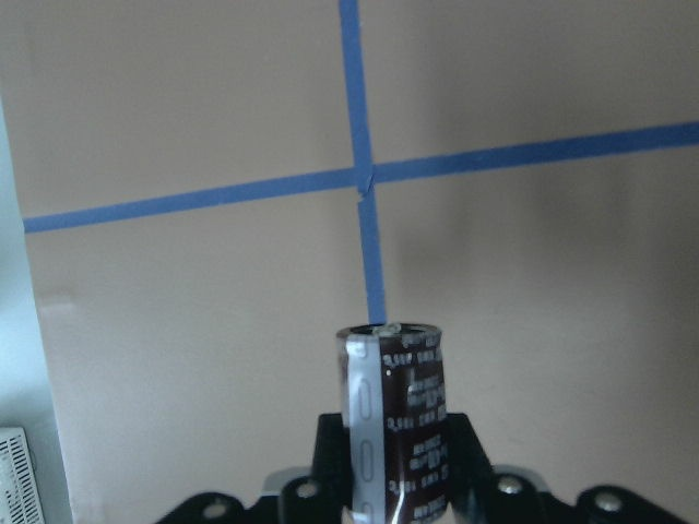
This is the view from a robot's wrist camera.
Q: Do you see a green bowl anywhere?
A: Nope
